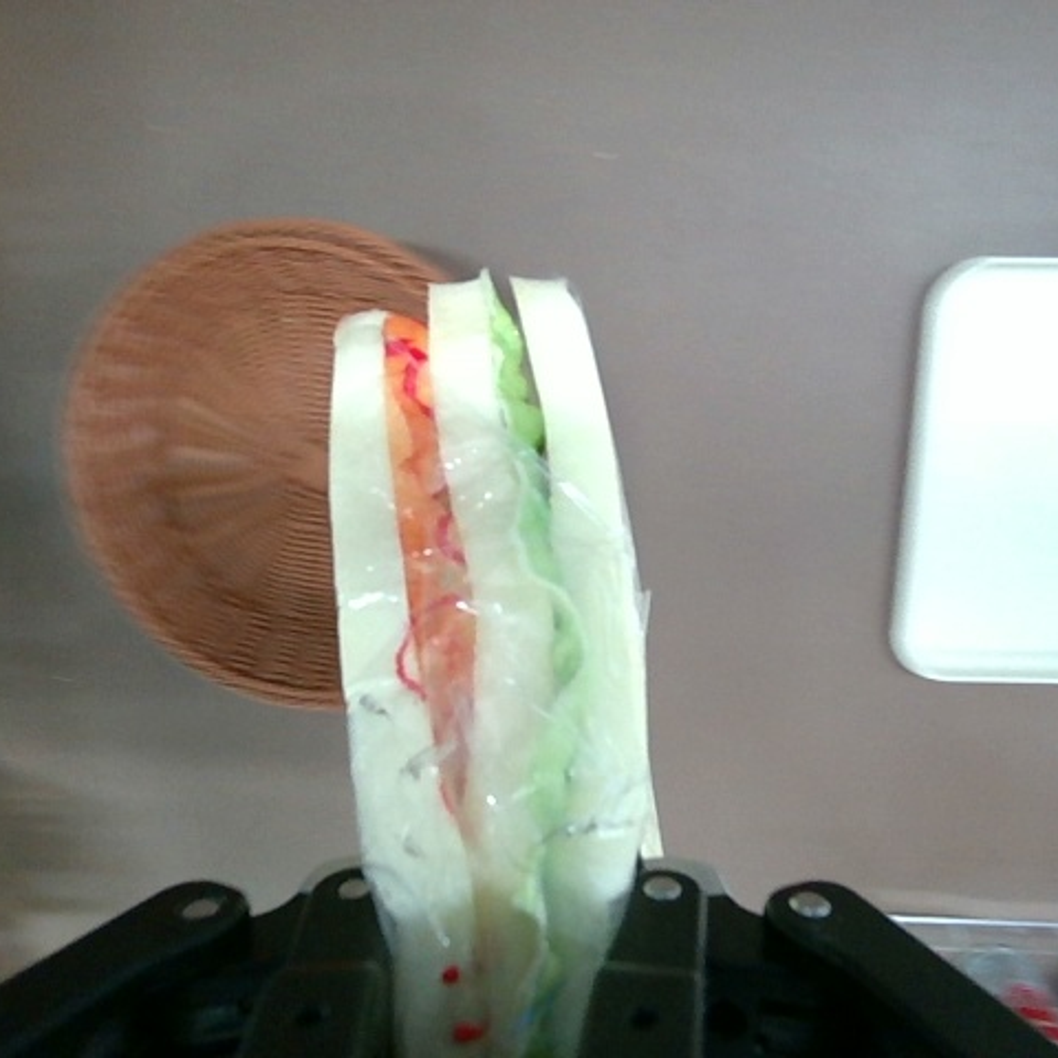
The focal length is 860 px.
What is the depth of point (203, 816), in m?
0.635
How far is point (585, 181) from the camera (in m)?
0.500
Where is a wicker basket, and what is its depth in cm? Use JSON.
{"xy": [199, 391], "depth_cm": 53.6}
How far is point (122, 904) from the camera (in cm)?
66.2
